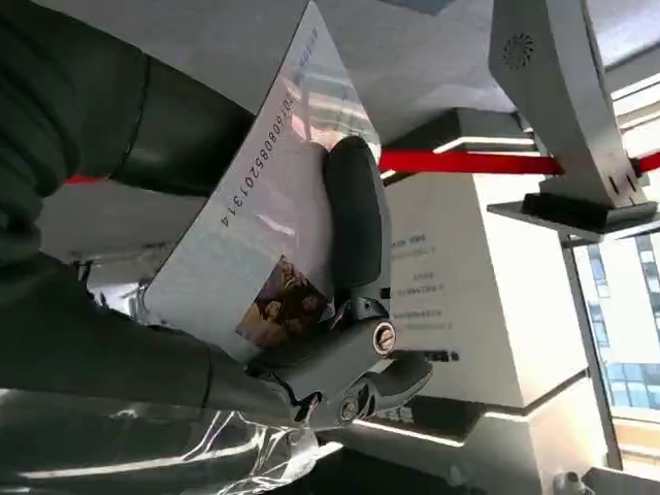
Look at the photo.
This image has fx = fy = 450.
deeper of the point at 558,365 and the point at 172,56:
the point at 558,365
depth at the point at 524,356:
3.06 m
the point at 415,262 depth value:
3.58 m
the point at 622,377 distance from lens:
3.50 m
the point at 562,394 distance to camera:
3.23 m
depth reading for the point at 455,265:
3.27 m
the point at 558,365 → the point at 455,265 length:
1.11 m
